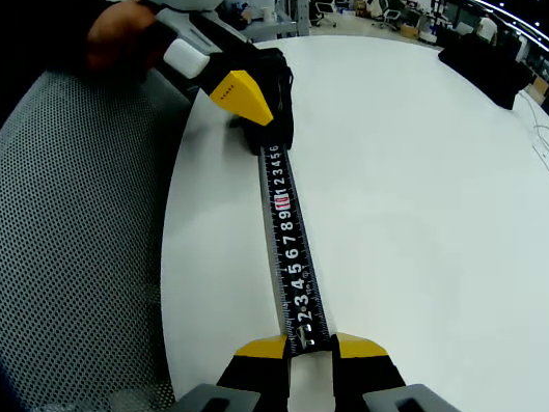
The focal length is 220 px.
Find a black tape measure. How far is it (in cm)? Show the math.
Position in the image: (295, 283)
Opposite edges: (270, 254), (308, 246)
Span in pixels = sqrt((308 - 270)^2 + (254 - 246)^2) = 39 px
Physical span ≈ 2.5 cm
Distance from the camera = focal length * physical span / span in pixels = 220 * 2.5 / 39 = 14.1 cm
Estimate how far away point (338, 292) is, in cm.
13.8
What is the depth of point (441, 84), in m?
0.275
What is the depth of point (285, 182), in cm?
16.6
